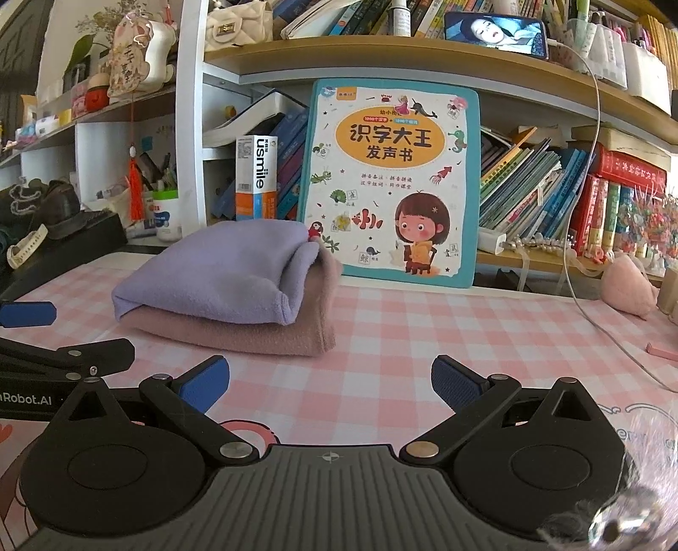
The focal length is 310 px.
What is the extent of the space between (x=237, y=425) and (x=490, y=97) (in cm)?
62.0

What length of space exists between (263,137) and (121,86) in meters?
0.308

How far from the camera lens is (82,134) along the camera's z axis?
53.6 centimetres

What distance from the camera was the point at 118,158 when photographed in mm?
674

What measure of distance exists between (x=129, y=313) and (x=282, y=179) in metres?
0.325

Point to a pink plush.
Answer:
(627, 284)

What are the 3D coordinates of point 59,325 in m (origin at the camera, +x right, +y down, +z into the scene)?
(-0.303, 0.048, 0.262)

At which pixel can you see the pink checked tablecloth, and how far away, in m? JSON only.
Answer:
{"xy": [445, 331], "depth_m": 0.289}

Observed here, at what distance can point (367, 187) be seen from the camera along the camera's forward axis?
40.1cm

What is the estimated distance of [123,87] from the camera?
39.5 cm

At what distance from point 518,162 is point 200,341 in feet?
1.594

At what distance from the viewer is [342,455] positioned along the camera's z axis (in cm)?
5.6

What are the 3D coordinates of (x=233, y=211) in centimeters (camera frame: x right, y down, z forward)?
(-16.3, -12.5, 52.7)

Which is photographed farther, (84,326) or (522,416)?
(84,326)

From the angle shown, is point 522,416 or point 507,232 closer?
point 522,416

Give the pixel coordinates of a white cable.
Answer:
(584, 313)

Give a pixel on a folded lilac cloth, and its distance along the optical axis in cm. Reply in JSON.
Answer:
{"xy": [220, 271], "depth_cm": 27.5}

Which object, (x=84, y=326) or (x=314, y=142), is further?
(x=314, y=142)

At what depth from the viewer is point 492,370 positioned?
0.229 meters

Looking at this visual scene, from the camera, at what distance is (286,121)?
464mm

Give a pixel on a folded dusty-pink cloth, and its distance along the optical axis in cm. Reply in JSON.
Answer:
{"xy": [271, 331], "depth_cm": 23.5}

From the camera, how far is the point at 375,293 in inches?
14.46
